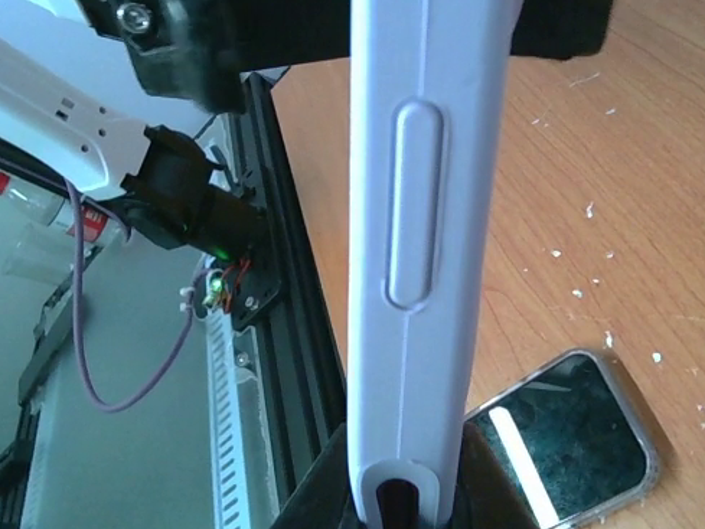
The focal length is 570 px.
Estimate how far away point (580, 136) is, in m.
0.358
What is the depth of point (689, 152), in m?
0.305
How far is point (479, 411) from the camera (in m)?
0.314
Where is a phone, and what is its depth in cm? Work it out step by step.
Pixel: (571, 444)
Edges: (528, 377), (612, 510)
Span in the image = √((612 - 528)² + (510 - 377)²) = 157 px
Physical span ≈ 7.4 cm
Depth = focal length · physical span / span in the image = 570 · 7.4 / 157 = 26.9 cm
